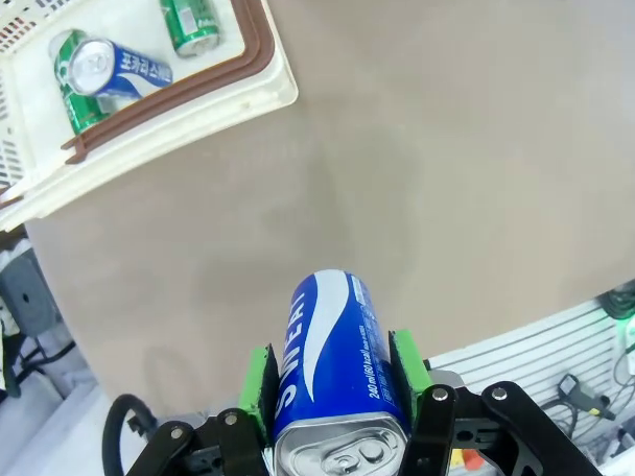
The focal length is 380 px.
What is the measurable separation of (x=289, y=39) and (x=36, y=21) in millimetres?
339

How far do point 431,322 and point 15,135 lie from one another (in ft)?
1.939

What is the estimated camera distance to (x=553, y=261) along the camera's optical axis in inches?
18.19

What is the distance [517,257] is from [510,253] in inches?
0.57

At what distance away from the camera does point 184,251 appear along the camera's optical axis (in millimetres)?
415

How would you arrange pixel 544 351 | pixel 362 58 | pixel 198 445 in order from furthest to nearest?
pixel 544 351 > pixel 362 58 > pixel 198 445

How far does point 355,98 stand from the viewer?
15.74 inches

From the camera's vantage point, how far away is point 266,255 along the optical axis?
42.4cm

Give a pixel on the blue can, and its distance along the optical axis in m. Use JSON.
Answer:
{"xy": [337, 377], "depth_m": 0.118}

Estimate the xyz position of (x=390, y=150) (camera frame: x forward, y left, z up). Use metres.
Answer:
(0.414, -0.082, 0.098)

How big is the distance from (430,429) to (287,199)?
345 millimetres

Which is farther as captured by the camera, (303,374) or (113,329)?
(113,329)

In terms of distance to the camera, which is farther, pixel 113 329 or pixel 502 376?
pixel 502 376

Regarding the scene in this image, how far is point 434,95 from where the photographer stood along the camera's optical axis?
40.5cm

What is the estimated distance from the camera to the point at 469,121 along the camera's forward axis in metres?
0.414

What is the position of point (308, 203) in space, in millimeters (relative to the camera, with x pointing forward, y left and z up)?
(418, 10, 39)

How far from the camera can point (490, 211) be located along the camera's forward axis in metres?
0.439

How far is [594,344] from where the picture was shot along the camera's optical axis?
61.1cm
